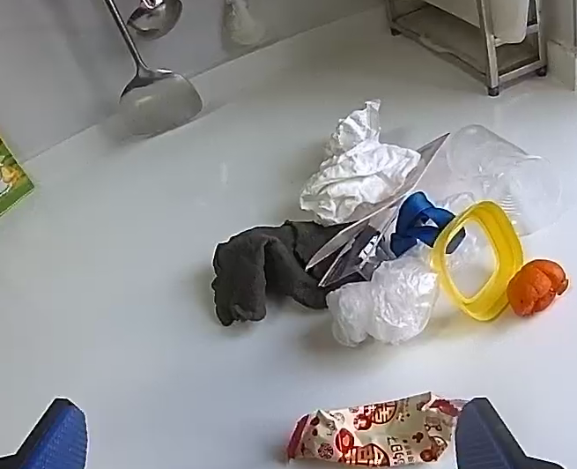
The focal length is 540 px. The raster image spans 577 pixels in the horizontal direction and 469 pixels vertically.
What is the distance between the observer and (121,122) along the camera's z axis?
0.666 m

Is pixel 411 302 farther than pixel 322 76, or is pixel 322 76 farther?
pixel 322 76

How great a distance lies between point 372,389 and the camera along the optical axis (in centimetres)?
33.8

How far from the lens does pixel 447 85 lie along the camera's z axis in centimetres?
56.3

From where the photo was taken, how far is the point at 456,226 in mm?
341

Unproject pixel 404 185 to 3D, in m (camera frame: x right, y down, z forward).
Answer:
(0.090, -0.038, 0.412)

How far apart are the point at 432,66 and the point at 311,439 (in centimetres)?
46.1

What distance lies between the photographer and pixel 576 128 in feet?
1.507

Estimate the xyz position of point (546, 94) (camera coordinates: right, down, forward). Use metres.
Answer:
(0.268, -0.149, 0.507)

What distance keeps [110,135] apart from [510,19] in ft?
1.622

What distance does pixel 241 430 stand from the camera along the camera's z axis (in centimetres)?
34.1

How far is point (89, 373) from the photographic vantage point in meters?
0.415

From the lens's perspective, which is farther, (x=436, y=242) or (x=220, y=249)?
(x=220, y=249)

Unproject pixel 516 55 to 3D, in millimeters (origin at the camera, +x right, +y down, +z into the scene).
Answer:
(245, -195, 526)

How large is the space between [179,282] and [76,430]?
0.355m

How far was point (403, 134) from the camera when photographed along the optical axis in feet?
1.704

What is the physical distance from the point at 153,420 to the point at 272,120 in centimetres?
36.7

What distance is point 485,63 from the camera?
50.6 cm

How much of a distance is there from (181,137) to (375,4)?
1.021 feet

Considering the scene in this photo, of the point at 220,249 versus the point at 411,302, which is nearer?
the point at 411,302

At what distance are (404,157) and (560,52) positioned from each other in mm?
234

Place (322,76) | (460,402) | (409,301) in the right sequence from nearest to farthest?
(460,402) → (409,301) → (322,76)

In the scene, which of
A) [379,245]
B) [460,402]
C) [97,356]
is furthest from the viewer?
[97,356]
